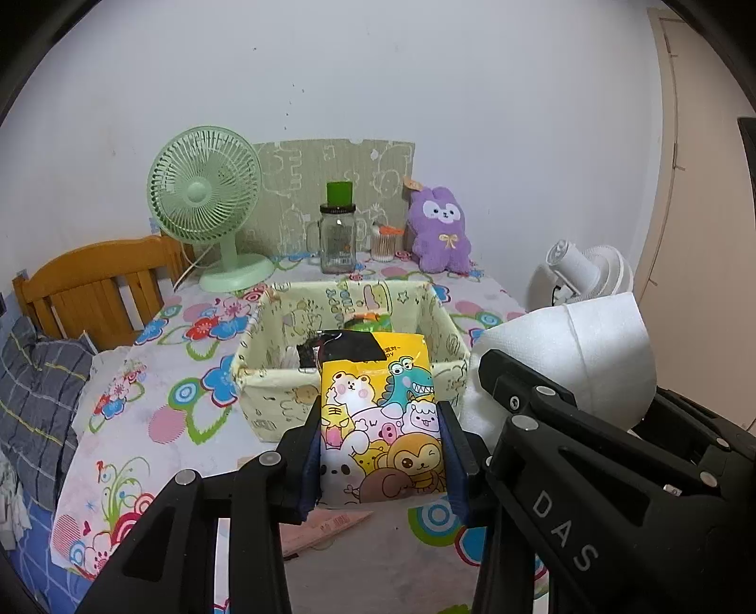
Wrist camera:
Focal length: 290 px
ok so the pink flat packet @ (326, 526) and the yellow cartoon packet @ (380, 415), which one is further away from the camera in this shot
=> the pink flat packet
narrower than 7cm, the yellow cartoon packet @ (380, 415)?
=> yep
